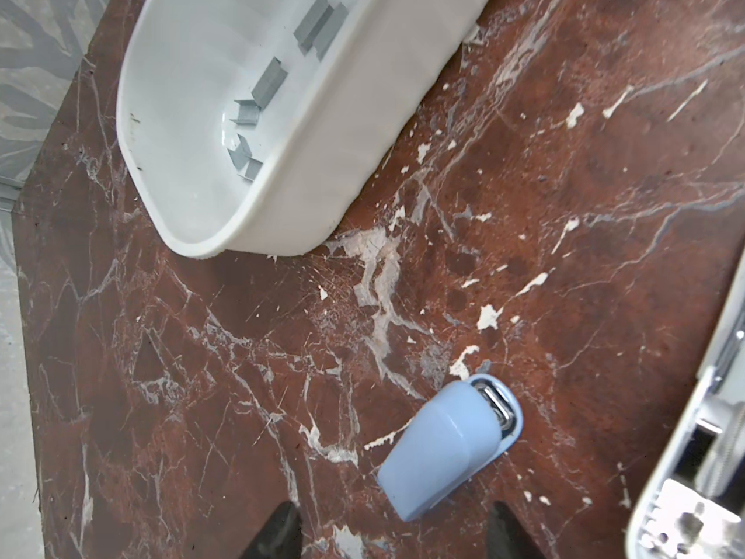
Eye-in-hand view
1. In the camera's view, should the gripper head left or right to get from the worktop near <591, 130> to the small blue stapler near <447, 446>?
left
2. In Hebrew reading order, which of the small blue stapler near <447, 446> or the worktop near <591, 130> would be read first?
the worktop
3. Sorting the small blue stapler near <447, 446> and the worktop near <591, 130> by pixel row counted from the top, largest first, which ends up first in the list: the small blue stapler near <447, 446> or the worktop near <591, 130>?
the small blue stapler
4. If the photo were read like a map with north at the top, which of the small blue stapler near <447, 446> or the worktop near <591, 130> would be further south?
the small blue stapler
